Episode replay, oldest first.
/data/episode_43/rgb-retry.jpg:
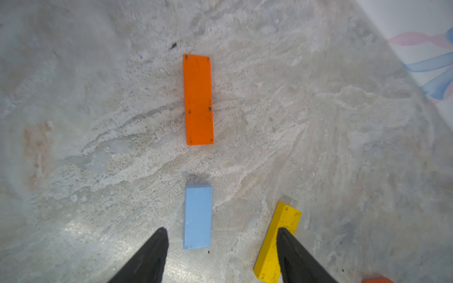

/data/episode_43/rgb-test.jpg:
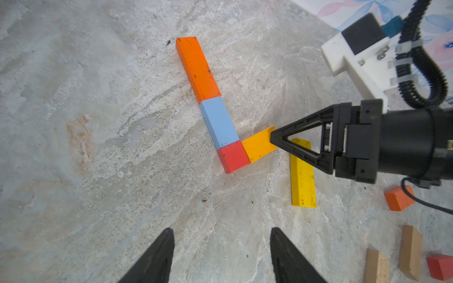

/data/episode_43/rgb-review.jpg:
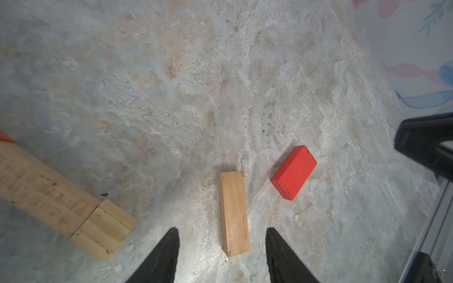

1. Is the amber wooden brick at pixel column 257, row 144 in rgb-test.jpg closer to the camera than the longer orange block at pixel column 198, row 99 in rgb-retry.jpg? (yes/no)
no
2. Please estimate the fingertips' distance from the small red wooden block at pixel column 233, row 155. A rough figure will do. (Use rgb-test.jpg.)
approx. 10 cm
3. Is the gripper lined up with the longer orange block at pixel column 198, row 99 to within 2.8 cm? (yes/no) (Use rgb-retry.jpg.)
no
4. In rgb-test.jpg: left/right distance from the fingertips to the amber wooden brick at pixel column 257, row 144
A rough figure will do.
right: 5 cm
